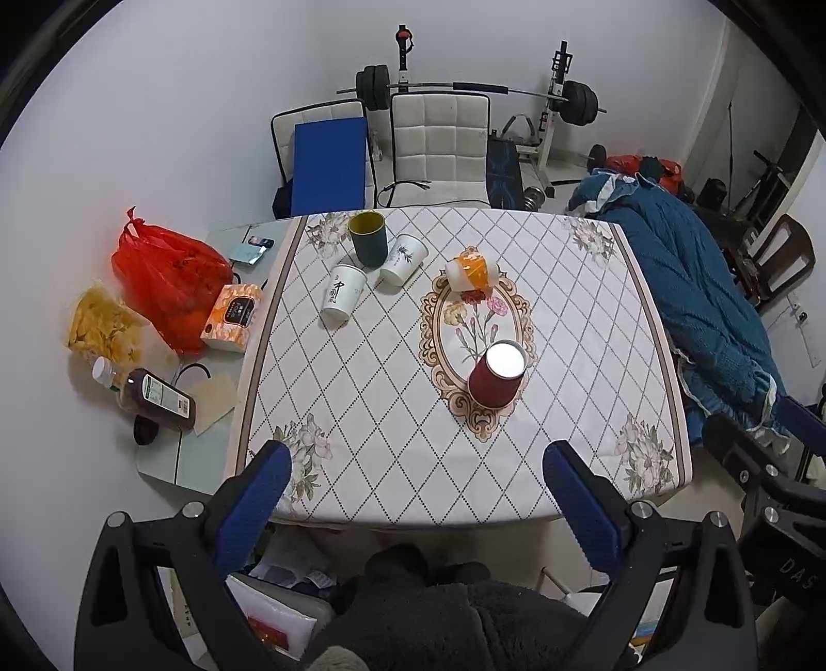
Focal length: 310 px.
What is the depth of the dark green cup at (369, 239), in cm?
59.3
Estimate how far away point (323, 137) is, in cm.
100.9
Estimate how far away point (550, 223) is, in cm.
70.7
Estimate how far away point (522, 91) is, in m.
1.449
